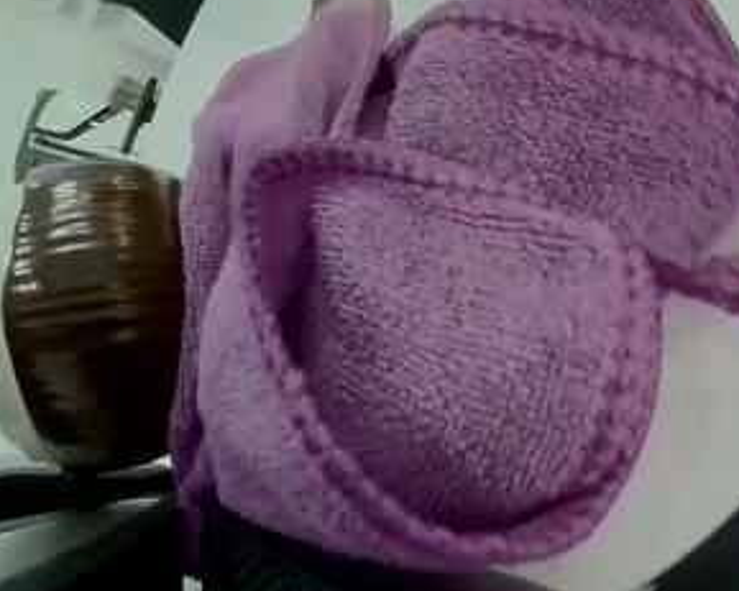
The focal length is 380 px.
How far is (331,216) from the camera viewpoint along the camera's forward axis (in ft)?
0.276

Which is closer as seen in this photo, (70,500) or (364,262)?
(364,262)

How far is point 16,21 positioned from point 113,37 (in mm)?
843

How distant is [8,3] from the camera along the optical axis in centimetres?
174.2

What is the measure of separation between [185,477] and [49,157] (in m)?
2.351

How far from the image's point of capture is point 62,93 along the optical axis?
158.4cm

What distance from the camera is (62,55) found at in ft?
7.253

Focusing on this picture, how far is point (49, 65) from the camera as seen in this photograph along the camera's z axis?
218.3 centimetres

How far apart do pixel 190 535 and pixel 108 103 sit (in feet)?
8.229

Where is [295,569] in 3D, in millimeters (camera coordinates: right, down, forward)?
(-11, 55, 67)

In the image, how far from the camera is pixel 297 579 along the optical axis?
0.217ft

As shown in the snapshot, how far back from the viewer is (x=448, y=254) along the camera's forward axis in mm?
82

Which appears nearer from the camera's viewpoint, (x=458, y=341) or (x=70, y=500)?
(x=458, y=341)

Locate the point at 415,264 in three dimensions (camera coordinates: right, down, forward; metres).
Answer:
(0.009, -0.006, 0.081)

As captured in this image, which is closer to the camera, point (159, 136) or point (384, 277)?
point (384, 277)

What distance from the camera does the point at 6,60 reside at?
193.0cm

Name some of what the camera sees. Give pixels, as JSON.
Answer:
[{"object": "purple cloth", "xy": [458, 313]}]
